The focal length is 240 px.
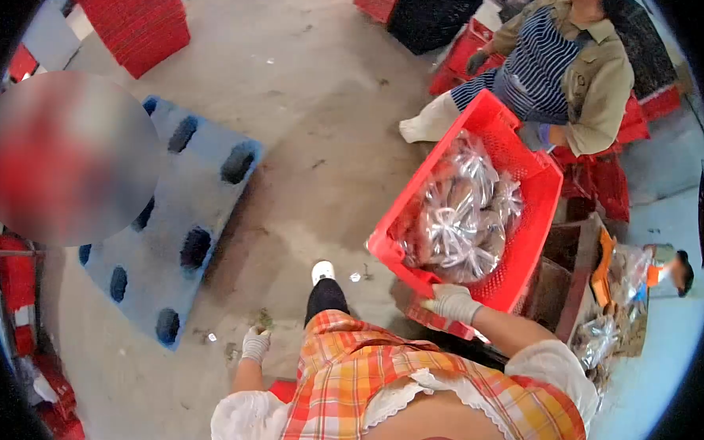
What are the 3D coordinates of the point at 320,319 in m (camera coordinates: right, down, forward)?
(-0.089, 0.279, 0.639)

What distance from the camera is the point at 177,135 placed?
969 mm

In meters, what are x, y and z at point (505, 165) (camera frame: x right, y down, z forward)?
(0.548, -0.192, 0.722)

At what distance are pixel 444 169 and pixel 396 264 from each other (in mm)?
312

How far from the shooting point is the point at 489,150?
717 millimetres

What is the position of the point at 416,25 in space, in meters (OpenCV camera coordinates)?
(0.489, -1.444, 1.330)

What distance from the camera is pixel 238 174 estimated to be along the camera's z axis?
3.418ft

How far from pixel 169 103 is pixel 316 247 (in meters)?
1.185

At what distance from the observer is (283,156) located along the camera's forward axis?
127.6 centimetres

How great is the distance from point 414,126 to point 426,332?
1088 millimetres

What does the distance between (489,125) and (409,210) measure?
410 millimetres

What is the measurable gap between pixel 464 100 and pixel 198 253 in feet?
4.448

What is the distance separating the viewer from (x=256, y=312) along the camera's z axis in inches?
45.49

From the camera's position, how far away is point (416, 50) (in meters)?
1.369

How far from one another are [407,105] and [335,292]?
3.807ft

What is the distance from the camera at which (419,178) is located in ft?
1.719

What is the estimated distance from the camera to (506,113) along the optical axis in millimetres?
588

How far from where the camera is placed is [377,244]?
490 mm
